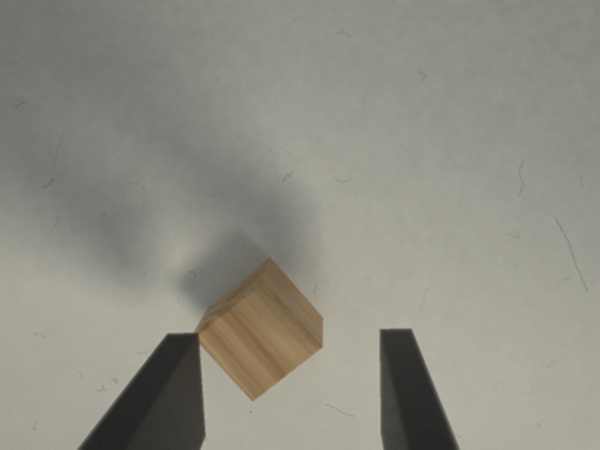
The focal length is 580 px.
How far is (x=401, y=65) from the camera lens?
0.163 m

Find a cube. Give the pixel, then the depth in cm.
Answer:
(261, 330), 15.4 cm

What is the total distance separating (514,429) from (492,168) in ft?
0.274

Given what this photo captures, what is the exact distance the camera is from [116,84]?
6.62 inches

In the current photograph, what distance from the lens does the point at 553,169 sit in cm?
16.7

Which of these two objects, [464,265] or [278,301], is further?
[464,265]

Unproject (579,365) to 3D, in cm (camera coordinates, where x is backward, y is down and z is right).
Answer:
(-17.8, 4.3, 8.6)

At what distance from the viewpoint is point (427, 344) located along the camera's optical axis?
0.179 m

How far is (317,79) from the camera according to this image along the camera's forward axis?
165mm

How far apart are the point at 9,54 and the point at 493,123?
0.457ft

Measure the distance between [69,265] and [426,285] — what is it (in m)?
0.108

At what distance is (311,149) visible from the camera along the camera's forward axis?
0.169 metres

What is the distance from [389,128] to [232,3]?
5.6cm

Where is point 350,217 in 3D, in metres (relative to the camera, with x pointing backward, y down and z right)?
(-0.172, -0.002, 0.015)

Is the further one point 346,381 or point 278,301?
point 346,381

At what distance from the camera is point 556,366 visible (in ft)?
0.585

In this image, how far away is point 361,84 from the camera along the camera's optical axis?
0.541 feet
